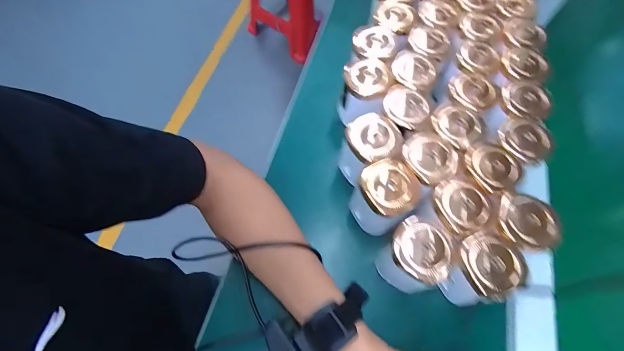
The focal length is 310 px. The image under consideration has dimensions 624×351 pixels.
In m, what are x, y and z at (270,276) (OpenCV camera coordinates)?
(-0.039, 0.096, 0.290)

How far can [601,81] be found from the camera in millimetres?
783

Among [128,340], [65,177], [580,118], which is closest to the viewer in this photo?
[65,177]

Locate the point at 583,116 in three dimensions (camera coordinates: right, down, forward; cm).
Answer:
(68.8, -14.9, 77.5)

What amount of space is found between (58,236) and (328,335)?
0.279 metres

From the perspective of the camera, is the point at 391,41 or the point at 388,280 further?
the point at 391,41

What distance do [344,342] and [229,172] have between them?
0.608 ft

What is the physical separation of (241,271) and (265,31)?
1.343 metres

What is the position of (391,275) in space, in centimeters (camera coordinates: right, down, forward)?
(8.2, 10.4, 31.8)

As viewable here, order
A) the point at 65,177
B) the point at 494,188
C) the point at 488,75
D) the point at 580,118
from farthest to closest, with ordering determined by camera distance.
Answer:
the point at 580,118, the point at 488,75, the point at 494,188, the point at 65,177

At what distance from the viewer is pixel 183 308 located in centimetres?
36.2

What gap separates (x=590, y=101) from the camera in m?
0.785

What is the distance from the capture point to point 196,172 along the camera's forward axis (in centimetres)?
29.6

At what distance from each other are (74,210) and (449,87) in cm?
42.3

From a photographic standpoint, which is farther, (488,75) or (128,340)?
(488,75)

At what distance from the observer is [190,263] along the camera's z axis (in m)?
0.333

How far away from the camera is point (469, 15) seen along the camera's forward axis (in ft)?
1.419

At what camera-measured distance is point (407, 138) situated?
0.330m

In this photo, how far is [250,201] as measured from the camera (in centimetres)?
31.4

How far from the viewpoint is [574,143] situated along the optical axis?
0.764m

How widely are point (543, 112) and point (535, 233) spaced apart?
6.02 inches

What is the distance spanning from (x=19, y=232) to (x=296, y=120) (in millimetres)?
323

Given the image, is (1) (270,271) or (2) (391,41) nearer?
(1) (270,271)
